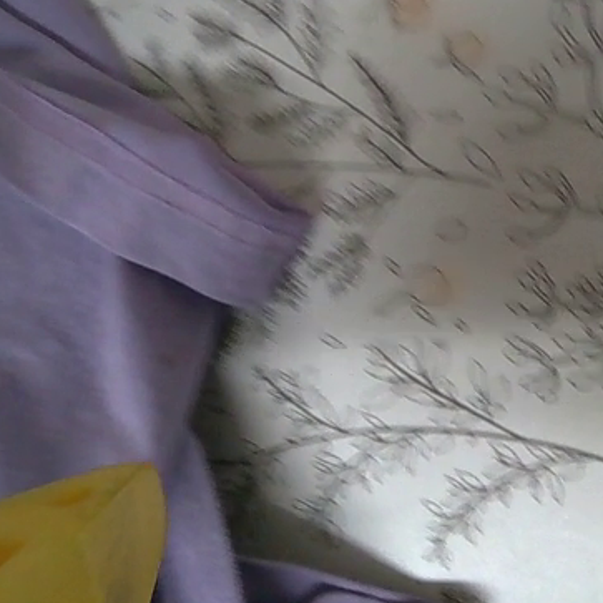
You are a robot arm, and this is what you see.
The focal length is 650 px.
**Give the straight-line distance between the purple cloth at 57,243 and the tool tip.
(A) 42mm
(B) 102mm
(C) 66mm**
B

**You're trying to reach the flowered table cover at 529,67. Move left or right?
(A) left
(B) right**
B

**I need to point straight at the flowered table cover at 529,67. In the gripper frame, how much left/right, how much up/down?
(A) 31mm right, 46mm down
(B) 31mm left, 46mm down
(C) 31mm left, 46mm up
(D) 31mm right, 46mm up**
D

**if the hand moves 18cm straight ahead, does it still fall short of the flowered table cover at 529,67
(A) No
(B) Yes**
A

